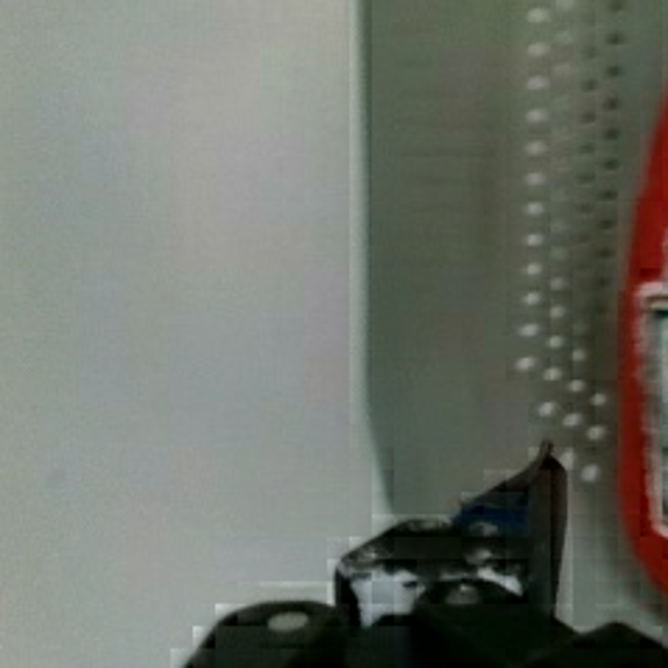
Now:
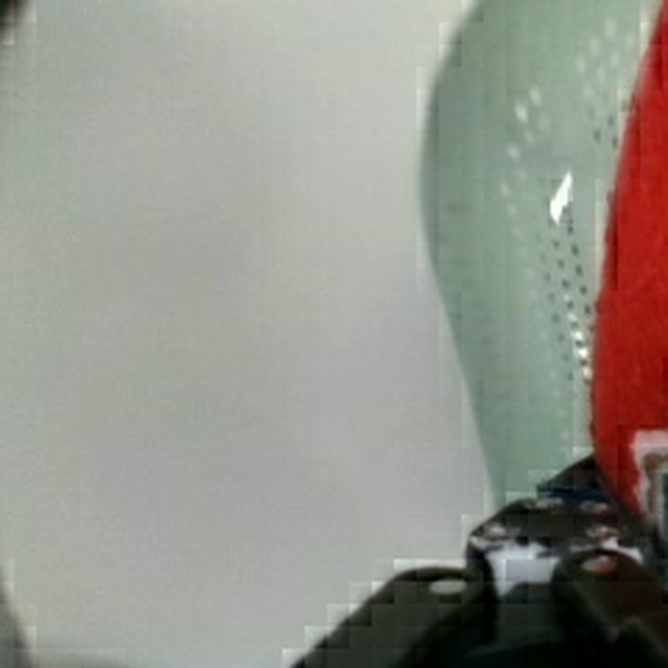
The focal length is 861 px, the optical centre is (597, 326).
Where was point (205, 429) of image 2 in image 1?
out of view
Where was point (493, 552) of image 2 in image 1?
on the gripper
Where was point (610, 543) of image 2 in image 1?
on the gripper
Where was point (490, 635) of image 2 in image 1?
on the gripper
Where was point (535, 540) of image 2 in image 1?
on the gripper
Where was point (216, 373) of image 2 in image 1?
out of view
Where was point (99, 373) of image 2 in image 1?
out of view
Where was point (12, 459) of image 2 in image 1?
out of view
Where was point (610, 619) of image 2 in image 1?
on the gripper
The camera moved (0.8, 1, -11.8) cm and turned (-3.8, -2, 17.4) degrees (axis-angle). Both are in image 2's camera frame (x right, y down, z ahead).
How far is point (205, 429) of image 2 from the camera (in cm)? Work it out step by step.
Same point in image 1: out of view, so can't triangulate
Depth ≈ 32.1 cm
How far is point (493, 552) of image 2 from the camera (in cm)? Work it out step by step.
Same point in image 1: it moves with the camera, so can't triangulate
Depth ≈ 11.5 cm
